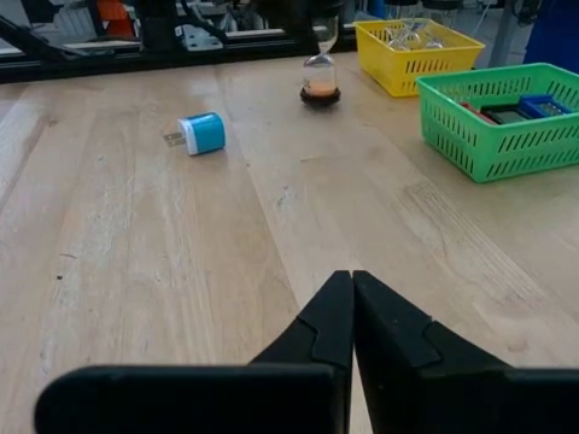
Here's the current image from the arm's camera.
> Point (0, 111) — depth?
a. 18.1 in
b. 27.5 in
a
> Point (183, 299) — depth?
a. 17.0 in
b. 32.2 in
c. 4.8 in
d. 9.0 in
d
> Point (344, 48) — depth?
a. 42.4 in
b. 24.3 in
b
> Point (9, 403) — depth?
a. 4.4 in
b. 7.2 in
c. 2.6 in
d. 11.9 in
b
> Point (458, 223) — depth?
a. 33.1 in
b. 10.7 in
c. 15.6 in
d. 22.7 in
b
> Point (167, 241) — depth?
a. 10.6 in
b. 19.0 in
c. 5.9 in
a
